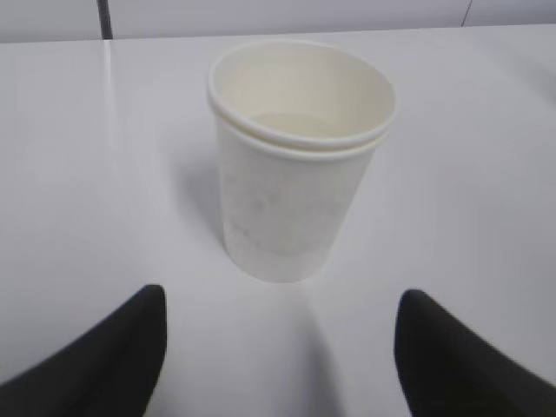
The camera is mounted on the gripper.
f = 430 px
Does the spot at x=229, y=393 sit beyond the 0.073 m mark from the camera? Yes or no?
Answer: yes
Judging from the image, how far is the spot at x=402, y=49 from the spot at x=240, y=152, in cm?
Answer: 32.8 cm
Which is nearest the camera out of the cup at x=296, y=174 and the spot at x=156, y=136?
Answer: the cup at x=296, y=174
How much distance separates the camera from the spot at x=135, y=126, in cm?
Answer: 26.5 cm
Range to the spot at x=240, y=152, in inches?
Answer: 5.5 in
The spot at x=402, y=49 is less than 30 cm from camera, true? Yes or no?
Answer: no
